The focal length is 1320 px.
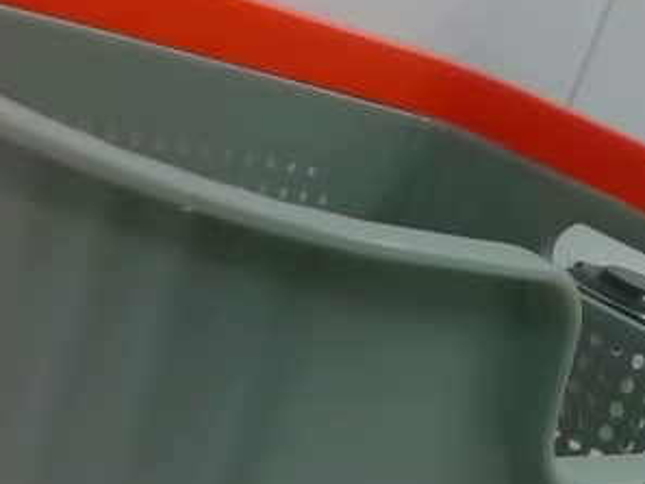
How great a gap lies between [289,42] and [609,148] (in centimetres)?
12.8

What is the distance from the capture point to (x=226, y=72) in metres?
0.459

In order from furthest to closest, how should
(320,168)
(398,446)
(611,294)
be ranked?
(611,294) > (320,168) > (398,446)

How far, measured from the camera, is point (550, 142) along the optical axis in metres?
0.515

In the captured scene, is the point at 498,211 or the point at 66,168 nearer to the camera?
the point at 66,168

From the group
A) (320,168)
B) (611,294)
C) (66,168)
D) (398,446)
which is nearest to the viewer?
(66,168)

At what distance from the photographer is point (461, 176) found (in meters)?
0.530

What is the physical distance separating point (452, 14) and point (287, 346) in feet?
1.416

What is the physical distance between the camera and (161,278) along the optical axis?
0.513 feet

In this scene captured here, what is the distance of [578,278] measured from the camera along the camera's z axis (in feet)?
2.082

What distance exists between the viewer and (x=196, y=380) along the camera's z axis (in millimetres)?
162

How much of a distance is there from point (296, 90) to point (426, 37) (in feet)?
0.357

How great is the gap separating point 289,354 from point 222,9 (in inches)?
11.90

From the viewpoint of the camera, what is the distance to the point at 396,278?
0.168 metres

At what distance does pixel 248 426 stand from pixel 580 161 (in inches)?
14.22

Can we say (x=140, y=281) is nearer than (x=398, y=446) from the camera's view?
Yes

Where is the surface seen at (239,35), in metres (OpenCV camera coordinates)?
(-0.028, -0.070, 0.460)

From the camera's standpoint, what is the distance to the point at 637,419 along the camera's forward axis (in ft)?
1.590

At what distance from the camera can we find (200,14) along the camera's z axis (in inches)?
17.58

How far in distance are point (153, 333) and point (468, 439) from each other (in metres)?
0.058

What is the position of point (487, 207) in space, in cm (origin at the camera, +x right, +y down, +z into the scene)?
(6.6, -1.4, 52.6)

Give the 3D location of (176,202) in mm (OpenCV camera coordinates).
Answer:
(-16, -4, 151)

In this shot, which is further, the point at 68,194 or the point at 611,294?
the point at 611,294
